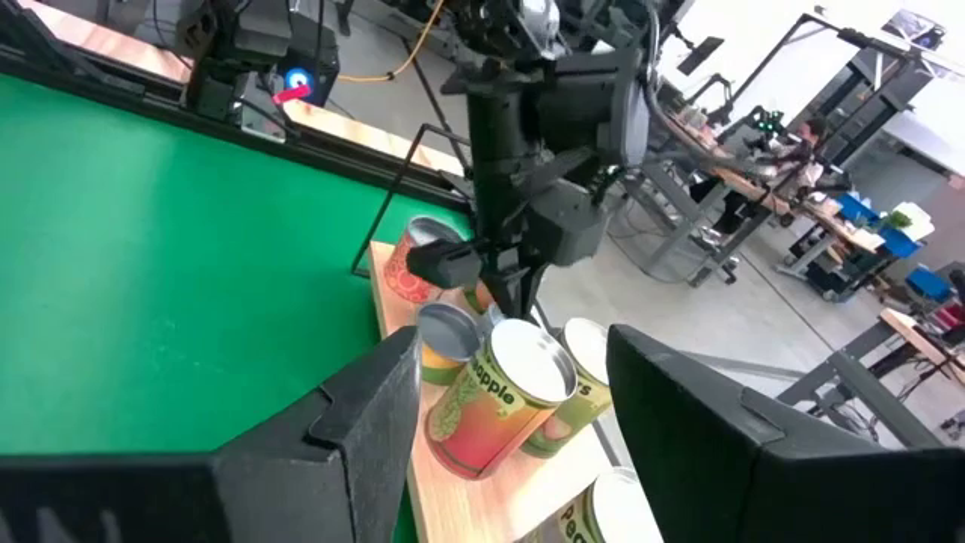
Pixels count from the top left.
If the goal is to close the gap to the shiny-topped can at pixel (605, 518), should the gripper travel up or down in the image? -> Down
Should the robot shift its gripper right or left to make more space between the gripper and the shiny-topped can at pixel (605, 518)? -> Left
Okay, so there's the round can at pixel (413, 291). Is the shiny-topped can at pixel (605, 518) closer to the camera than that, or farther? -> Closer
